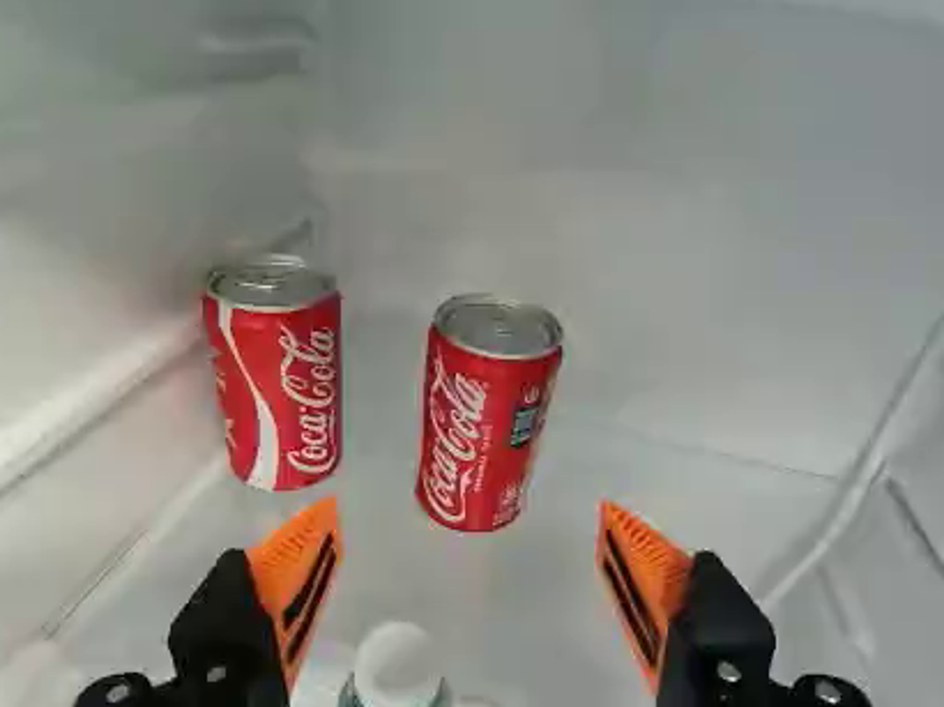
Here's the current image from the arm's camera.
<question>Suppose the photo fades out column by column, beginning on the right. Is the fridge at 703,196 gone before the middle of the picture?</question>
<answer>yes</answer>
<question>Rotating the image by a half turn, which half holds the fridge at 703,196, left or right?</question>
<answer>left</answer>
